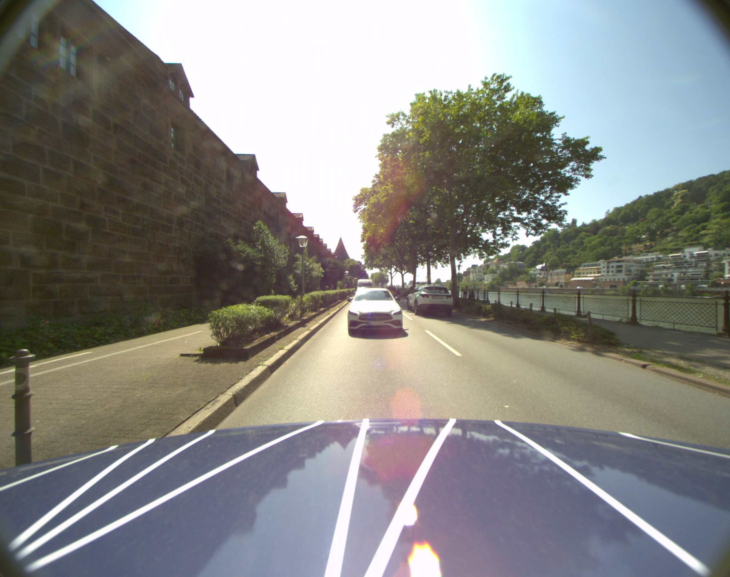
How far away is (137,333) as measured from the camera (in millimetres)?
6932

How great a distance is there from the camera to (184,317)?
9125 millimetres

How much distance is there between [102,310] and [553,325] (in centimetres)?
1361

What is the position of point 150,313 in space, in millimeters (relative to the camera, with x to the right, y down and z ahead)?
(-6797, 681, 8064)

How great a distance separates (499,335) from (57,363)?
1146 cm

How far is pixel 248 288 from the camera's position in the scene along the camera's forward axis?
1313 centimetres

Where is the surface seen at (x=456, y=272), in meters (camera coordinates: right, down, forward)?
(8.37, -1.80, 23.81)

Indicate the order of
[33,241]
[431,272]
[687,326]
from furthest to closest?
[431,272] > [687,326] > [33,241]

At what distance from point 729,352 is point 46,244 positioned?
16512mm

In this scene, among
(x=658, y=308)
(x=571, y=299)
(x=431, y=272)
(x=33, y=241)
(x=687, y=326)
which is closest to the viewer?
(x=33, y=241)

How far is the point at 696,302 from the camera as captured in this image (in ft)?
25.6

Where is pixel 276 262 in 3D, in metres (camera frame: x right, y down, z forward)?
(-5.59, -1.79, 15.89)

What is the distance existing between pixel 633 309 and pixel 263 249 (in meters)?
17.0

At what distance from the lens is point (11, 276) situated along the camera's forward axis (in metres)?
5.56

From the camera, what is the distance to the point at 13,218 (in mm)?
5590

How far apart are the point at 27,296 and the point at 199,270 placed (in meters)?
5.76

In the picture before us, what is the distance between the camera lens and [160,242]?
9.63 m

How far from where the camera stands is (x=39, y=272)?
5999 mm

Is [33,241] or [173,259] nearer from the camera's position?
[33,241]

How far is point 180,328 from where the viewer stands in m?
8.49

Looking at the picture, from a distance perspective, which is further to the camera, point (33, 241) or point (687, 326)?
point (687, 326)

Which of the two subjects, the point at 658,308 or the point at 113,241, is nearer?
the point at 113,241

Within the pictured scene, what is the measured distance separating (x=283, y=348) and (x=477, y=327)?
26.5ft
